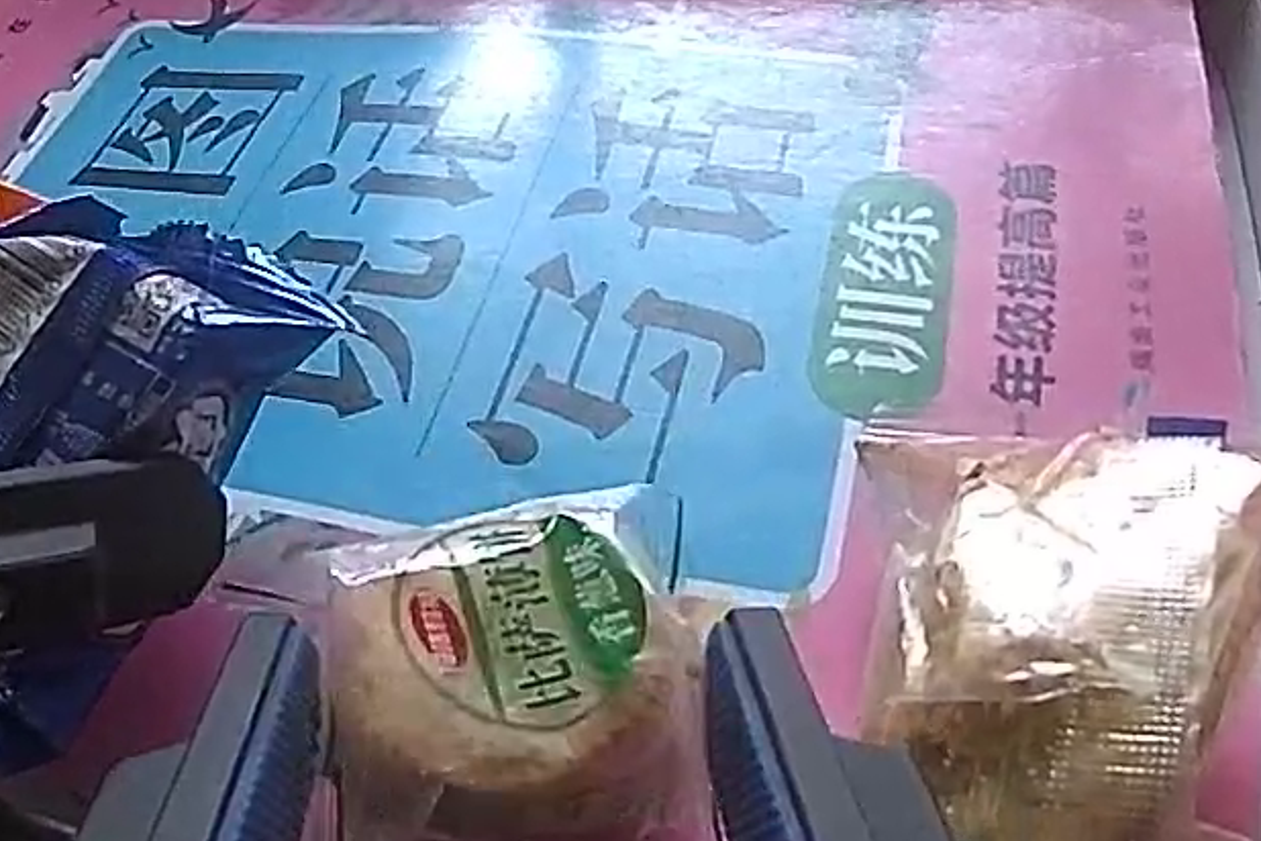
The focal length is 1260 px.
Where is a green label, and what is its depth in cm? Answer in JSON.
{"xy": [892, 245], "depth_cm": 19.0}
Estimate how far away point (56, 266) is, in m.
0.16
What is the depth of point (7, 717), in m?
0.13
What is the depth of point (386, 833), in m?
0.12
